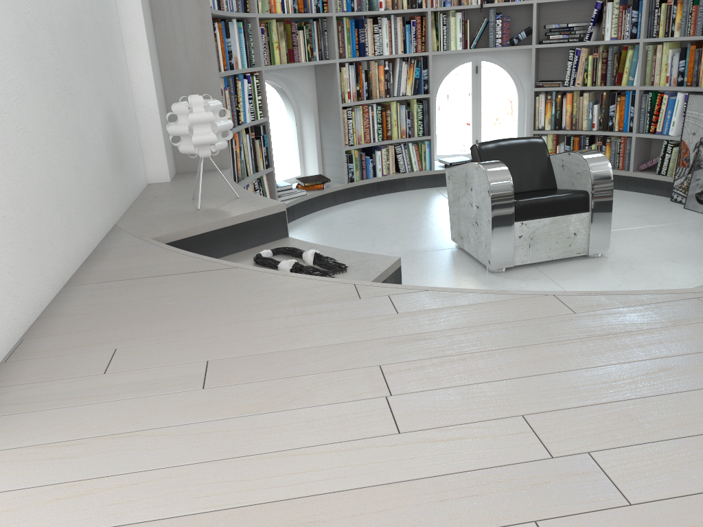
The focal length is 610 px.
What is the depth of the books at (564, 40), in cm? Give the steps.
Endpoints: (539, 41), (584, 39)
Physical size ≈ 41.0 cm
Size in pixels = √((584 − 539)² + (41 − 39)²) = 45 px
Distance from the camera = focal length × physical size / size in pixels = 610 × 41.0 / 45 = 555.8 cm
